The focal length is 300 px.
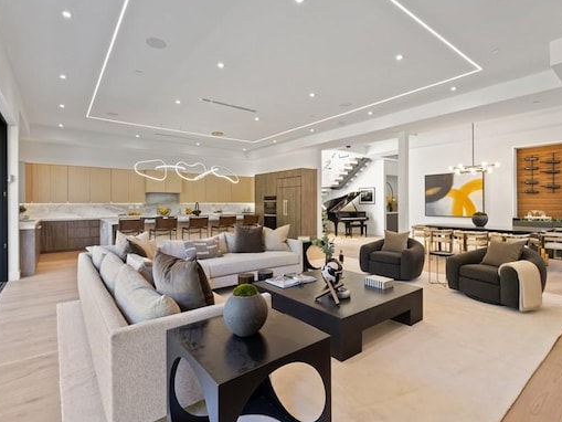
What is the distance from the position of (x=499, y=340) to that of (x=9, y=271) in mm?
6618

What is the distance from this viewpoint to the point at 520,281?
3300 millimetres

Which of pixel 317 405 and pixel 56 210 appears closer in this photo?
pixel 317 405

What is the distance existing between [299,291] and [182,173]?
26.3 ft

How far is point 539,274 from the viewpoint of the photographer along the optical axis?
3469 millimetres

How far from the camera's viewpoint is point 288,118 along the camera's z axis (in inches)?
277

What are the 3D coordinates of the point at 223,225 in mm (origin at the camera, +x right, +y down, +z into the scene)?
(-1670, 427, 8834)

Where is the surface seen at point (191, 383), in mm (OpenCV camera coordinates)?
(-507, 981, 1736)

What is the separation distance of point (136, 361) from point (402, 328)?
96.6 inches

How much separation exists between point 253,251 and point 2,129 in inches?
174

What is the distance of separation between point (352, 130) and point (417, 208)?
137 inches

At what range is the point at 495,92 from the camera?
4882mm

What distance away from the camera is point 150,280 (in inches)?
96.8

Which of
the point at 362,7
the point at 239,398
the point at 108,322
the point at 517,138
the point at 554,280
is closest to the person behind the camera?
the point at 239,398

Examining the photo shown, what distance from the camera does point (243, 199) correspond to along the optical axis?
11.3m

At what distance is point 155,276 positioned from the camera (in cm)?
215

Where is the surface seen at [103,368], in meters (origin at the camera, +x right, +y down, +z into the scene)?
(-0.98, 0.87, 1.69)

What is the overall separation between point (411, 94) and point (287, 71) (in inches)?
92.9

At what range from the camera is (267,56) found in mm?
4049

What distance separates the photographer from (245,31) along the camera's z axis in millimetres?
3438

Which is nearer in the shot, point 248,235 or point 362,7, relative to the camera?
point 362,7

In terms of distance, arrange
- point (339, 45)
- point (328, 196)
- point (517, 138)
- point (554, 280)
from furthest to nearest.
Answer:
point (328, 196)
point (517, 138)
point (554, 280)
point (339, 45)

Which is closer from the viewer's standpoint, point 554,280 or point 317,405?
point 317,405
